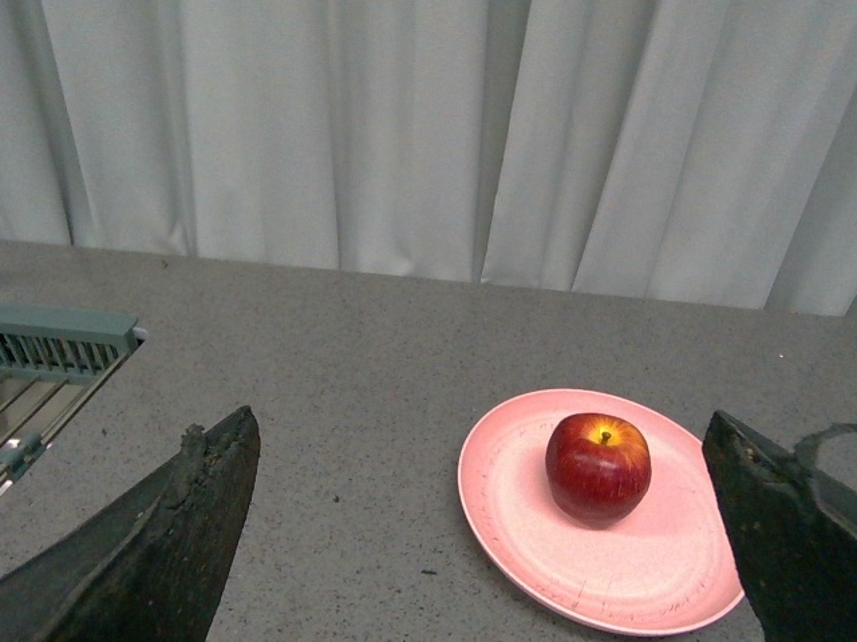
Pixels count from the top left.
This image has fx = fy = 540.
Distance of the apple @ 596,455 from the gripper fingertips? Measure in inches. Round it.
The apple @ 596,455 sits 12 inches from the gripper's fingertips.
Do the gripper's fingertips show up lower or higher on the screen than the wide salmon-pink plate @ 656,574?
The gripper's fingertips are higher in the camera image.
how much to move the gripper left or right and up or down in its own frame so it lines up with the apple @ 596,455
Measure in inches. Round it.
The sideways and vertical offset from the gripper's axis to the apple @ 596,455 is 4 inches to the right and 8 inches down.
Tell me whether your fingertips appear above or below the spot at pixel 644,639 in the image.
The fingertips appear above the spot at pixel 644,639 in the image.
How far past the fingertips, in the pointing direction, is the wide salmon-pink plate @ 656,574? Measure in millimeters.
The axial distance from the jaws to the wide salmon-pink plate @ 656,574 is 161 millimeters.
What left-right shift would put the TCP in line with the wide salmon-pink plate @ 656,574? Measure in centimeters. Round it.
The sideways correction needed to align the end effector with the wide salmon-pink plate @ 656,574 is 15 centimeters to the right.
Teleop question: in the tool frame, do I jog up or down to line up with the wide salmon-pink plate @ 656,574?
In the gripper's frame, the vertical direction toward the wide salmon-pink plate @ 656,574 is down.
